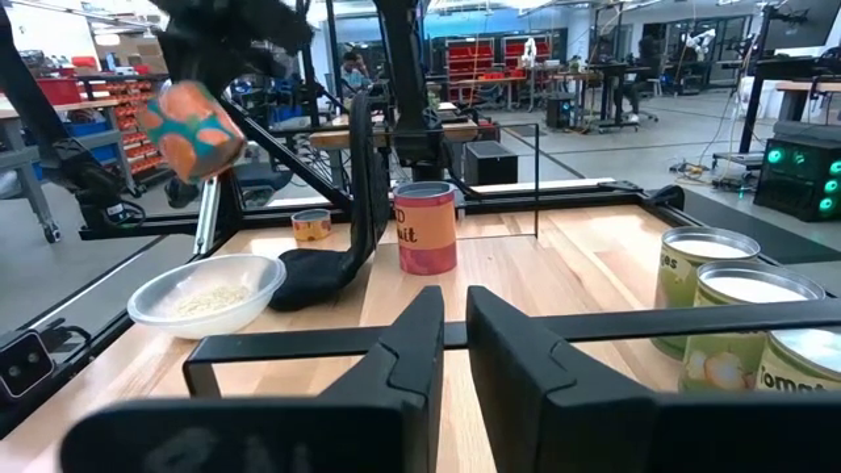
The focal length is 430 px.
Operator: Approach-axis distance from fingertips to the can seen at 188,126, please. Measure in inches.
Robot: roughly 11.2 inches
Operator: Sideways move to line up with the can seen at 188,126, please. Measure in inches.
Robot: left by 8.4 inches
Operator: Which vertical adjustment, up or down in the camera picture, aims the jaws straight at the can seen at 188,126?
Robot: up
